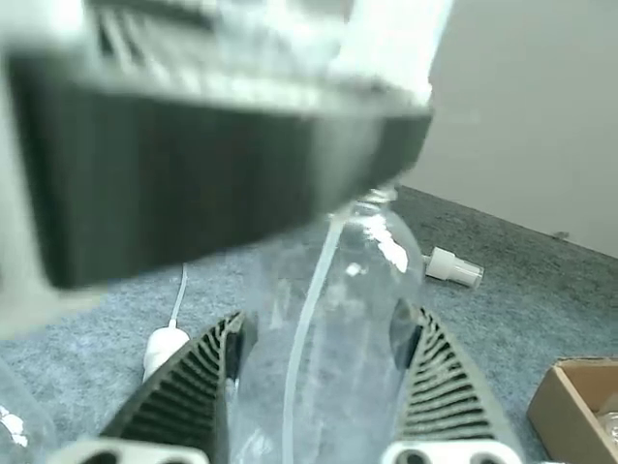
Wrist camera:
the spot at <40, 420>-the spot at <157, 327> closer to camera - The spot at <40, 420>.
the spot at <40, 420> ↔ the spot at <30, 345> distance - 53 millimeters.
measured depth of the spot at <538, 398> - 238 millimeters.
